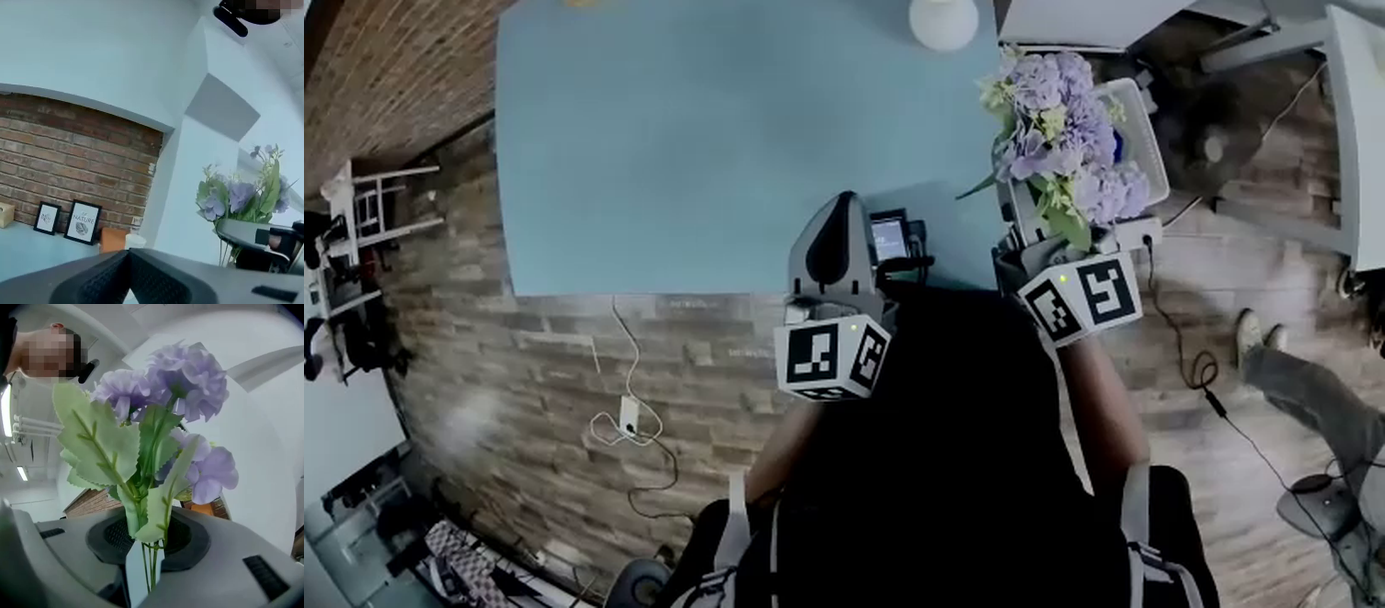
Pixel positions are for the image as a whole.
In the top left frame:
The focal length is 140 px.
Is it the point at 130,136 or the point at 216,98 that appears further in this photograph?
the point at 130,136

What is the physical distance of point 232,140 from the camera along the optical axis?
822 mm

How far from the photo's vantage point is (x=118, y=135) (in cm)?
76.0

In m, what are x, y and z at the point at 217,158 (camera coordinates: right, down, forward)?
(0.357, 0.027, 0.747)

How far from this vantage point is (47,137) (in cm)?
60.8

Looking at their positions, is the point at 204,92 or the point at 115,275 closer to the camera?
the point at 115,275

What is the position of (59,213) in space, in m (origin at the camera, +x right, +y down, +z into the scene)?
(-0.462, 0.297, 0.549)

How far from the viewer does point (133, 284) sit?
75 mm

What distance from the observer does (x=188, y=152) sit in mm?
675

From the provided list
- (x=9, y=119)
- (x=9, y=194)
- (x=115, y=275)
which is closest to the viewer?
(x=115, y=275)

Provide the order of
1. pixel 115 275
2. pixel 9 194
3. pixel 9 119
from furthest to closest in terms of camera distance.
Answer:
pixel 9 119 → pixel 9 194 → pixel 115 275

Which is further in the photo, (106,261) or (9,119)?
(9,119)

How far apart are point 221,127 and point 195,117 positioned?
0.176m

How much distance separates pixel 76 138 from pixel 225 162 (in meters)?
0.827

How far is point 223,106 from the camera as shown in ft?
2.259

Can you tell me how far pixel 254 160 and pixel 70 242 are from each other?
1.344 meters

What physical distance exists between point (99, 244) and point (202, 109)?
0.843 metres

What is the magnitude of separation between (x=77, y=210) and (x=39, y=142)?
1.354ft

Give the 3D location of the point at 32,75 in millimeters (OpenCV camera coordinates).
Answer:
(-543, -402, 500)

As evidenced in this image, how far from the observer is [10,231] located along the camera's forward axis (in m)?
0.359

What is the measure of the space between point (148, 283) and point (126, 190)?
2.269 feet

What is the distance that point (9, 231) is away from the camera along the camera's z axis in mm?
356

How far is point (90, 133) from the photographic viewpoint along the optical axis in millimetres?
701
